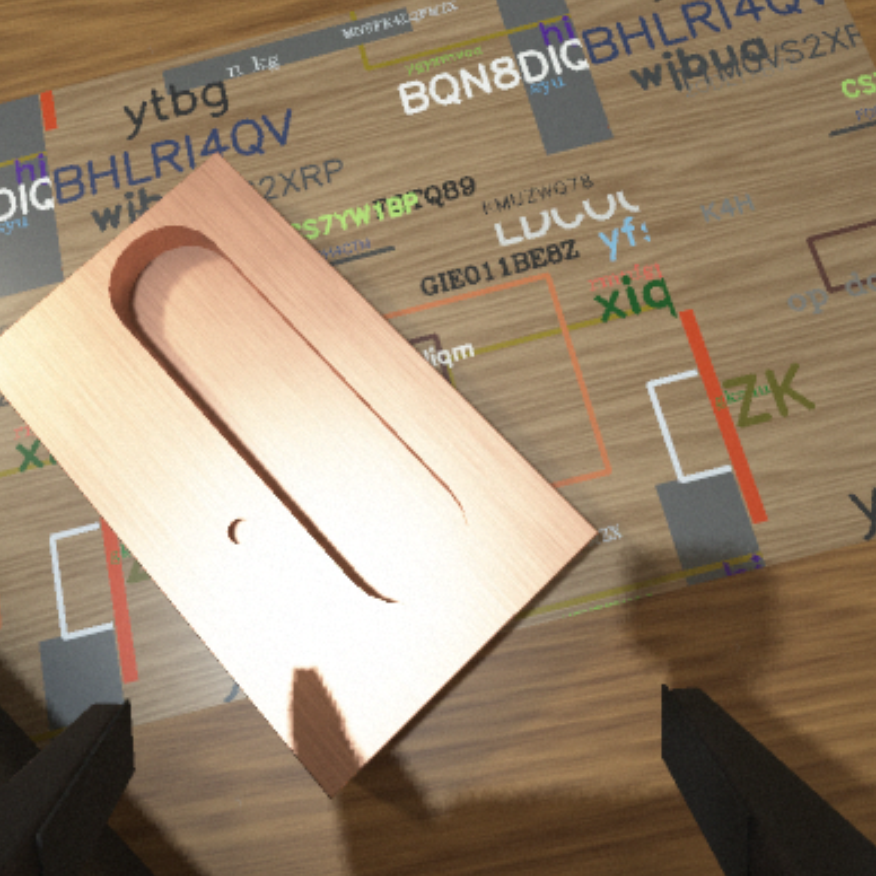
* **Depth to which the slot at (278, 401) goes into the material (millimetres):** 18
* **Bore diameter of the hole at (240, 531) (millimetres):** 8
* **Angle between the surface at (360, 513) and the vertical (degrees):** 90
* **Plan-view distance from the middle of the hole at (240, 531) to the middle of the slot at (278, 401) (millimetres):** 44
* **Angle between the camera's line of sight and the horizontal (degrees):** 79
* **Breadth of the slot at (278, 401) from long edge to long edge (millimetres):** 42
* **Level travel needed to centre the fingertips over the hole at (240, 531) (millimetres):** 74
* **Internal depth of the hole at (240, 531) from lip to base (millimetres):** 6
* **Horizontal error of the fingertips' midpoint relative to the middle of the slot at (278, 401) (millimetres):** 100
